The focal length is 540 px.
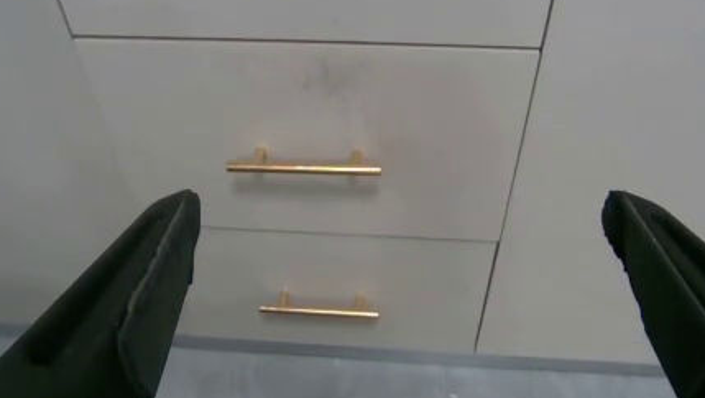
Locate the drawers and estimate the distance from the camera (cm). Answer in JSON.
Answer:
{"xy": [311, 137], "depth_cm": 53.3}

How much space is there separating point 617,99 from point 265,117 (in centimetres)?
32.1

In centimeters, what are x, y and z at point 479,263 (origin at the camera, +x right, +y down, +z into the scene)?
(15.1, 7.7, 63.4)

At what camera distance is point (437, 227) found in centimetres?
60.0

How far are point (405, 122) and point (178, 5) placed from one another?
0.721ft

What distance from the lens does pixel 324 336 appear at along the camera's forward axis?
78.0cm

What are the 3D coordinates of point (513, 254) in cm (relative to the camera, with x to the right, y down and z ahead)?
(18.7, 6.4, 61.8)

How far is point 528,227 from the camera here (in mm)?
587

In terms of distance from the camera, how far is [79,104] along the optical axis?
53.5 cm

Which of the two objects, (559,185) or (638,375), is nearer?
(559,185)

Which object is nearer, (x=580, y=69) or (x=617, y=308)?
(x=580, y=69)

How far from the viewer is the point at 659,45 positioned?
0.436 metres

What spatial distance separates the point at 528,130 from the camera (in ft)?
1.646

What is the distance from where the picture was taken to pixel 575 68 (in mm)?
457

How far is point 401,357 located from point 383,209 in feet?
0.910

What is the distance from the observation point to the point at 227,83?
49.9cm

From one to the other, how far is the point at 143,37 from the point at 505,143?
0.341 metres

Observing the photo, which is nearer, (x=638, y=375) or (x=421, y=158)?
(x=421, y=158)
